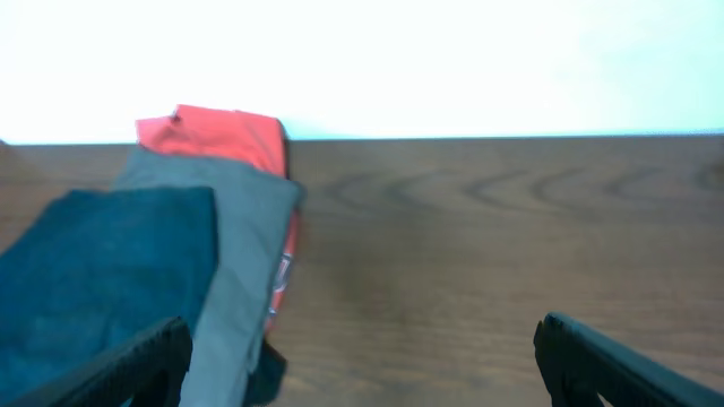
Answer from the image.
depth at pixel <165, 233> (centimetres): 42.7
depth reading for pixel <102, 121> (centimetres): 54.1
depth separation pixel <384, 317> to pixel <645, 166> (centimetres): 11.2
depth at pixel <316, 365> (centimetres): 39.7
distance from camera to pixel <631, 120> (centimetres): 54.8
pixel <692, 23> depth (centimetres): 42.2
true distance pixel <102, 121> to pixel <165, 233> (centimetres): 25.0
